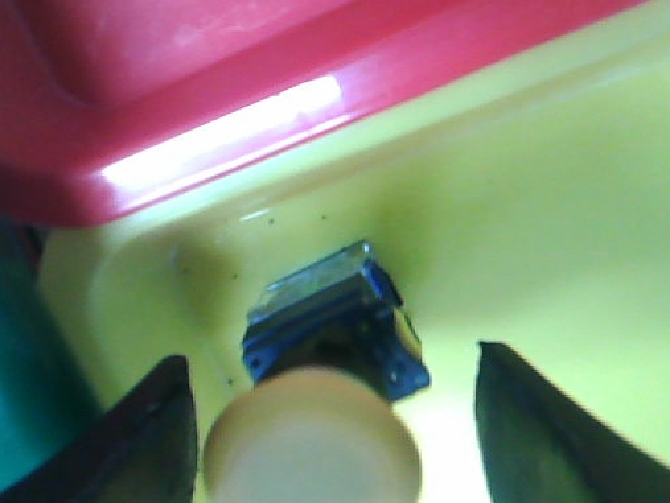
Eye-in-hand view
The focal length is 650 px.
which is nearer, the yellow tray at [596, 173] or pixel [171, 152]
pixel [171, 152]
Can you tell how far the yellow button at [315, 469] is from the camera?
11.0 cm
Tell me if pixel [535, 221] is nearer to the camera than 10 cm.
nope
